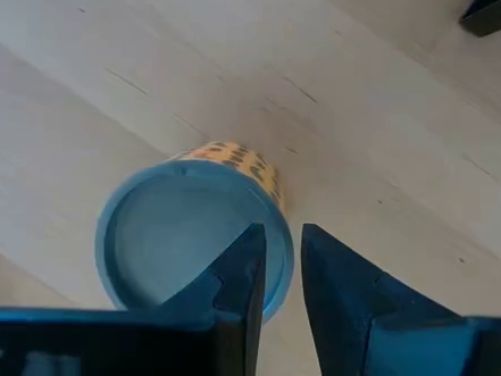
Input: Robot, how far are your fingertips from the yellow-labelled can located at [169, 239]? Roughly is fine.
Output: 4 centimeters
